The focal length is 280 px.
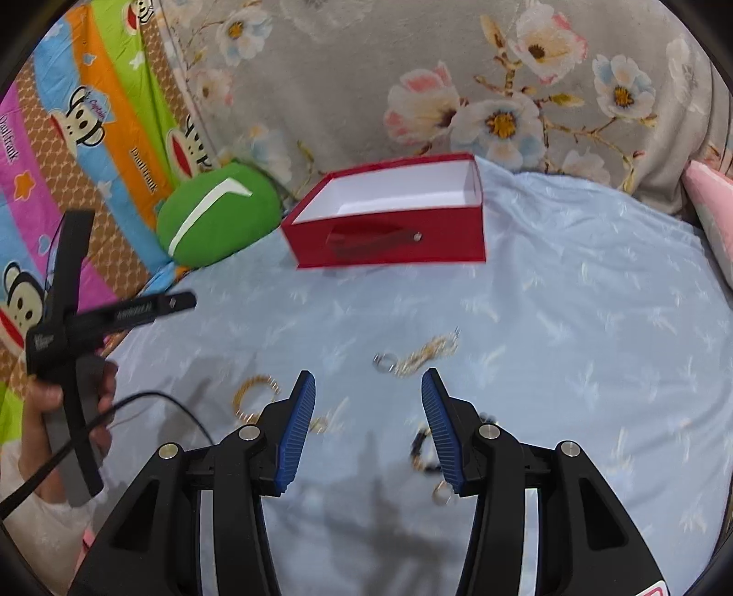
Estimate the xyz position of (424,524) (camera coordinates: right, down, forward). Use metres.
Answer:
(0.040, 0.155, 0.158)

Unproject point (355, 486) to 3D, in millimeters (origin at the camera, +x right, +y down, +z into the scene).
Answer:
(-10, 142, 194)

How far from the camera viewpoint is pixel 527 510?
0.465 ft

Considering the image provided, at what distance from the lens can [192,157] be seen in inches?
25.26

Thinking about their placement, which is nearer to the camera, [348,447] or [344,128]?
[348,447]

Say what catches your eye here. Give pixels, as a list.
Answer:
- gold chain (424, 353)

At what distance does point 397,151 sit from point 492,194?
0.816ft

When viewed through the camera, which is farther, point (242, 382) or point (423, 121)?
point (423, 121)

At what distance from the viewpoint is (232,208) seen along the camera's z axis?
645 millimetres

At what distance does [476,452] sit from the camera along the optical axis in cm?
6.9

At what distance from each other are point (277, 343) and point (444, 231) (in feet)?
0.888

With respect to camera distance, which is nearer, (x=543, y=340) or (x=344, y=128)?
(x=543, y=340)

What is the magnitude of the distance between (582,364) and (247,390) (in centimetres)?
36.4

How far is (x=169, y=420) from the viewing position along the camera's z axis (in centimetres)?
28.0

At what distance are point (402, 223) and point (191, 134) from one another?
2.358ft

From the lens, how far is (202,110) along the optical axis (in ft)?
1.859

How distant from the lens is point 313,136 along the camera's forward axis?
596 millimetres

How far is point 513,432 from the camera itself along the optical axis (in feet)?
0.644
